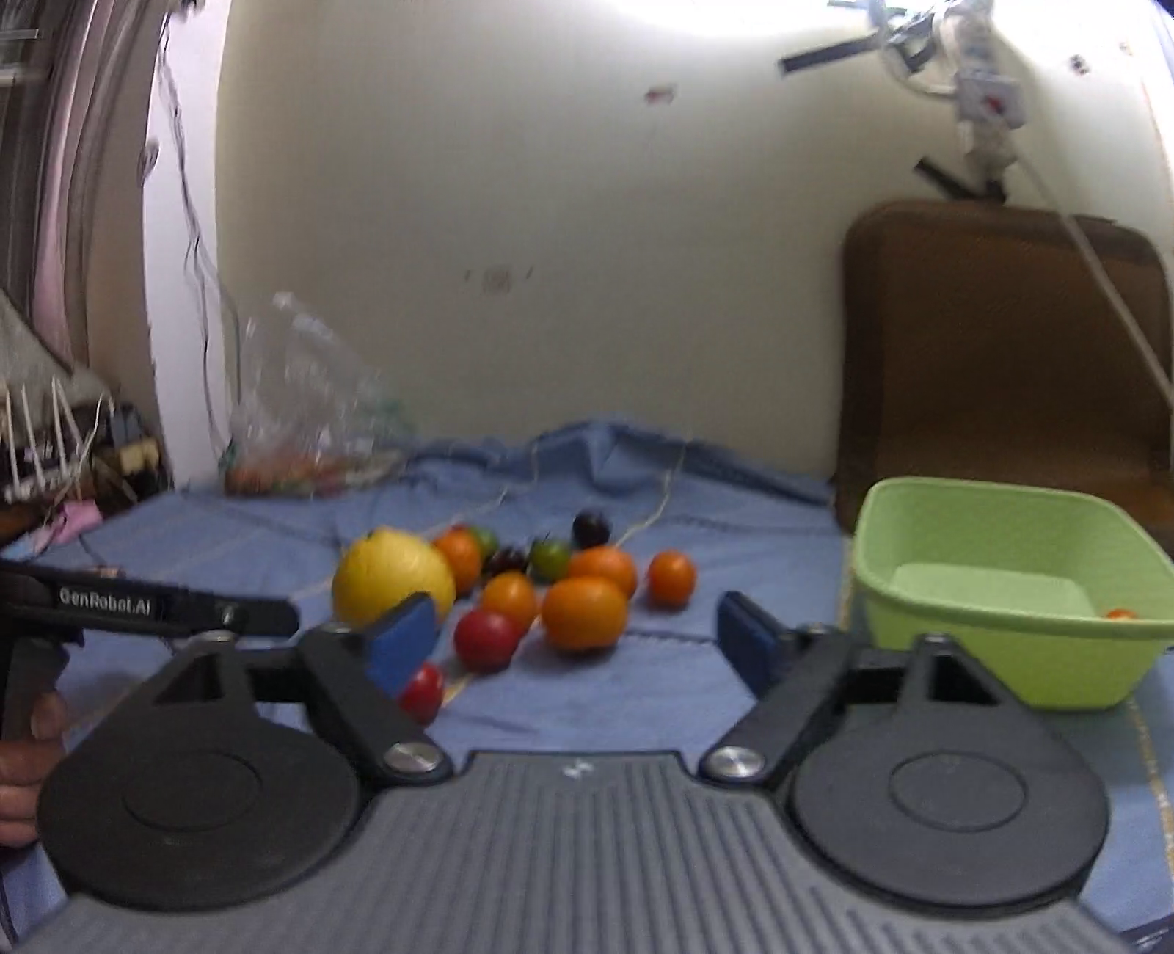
If the small orange fruit at (585, 610) and the yellow citrus fruit at (389, 564) swapped places, on which side of the small orange fruit at (585, 610) would the yellow citrus fruit at (389, 564) then be in the image, left or right?

Right

Which way could the yellow citrus fruit at (389, 564) slide in the image and risk hitting the small orange fruit at (585, 610), left or right?

Right

